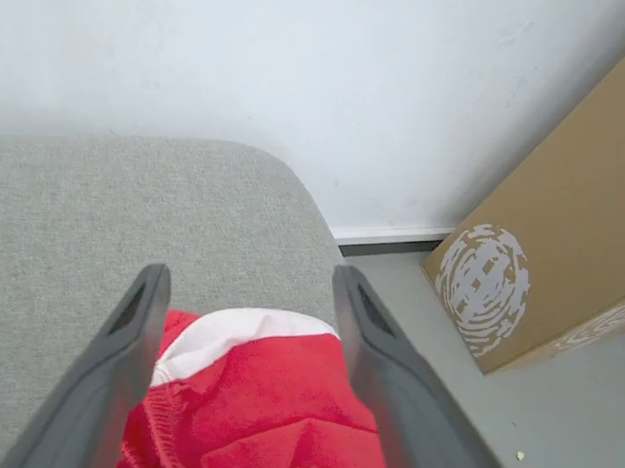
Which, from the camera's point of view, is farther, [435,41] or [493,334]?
[493,334]

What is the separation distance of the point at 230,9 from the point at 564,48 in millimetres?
465

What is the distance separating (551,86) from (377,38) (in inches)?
12.75

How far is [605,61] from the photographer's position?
0.671 m

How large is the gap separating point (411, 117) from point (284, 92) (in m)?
0.201

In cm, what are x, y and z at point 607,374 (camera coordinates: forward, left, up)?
(92.6, -60.4, -29.2)

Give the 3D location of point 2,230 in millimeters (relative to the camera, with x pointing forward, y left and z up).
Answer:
(275, 221, 3)

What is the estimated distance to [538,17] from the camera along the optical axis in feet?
1.848

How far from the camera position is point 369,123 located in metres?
0.596

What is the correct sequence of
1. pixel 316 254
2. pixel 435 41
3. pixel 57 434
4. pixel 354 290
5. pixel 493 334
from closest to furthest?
pixel 57 434
pixel 354 290
pixel 316 254
pixel 435 41
pixel 493 334

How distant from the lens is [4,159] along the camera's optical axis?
1.071 ft

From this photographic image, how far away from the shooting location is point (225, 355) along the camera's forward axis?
0.235 metres

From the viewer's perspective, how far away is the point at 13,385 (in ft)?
0.689

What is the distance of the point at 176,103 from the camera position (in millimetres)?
464

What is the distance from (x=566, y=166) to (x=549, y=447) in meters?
0.486

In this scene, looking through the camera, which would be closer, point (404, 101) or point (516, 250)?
point (404, 101)

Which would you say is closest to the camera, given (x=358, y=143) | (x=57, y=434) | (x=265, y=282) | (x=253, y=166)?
(x=57, y=434)

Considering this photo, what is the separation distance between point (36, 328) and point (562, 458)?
867mm

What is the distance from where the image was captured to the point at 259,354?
9.48 inches

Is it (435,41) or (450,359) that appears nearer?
(435,41)

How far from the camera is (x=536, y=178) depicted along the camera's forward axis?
2.348ft

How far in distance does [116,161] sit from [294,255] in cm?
18.3

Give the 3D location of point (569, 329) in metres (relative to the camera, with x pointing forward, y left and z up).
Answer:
(0.683, -0.387, -0.146)
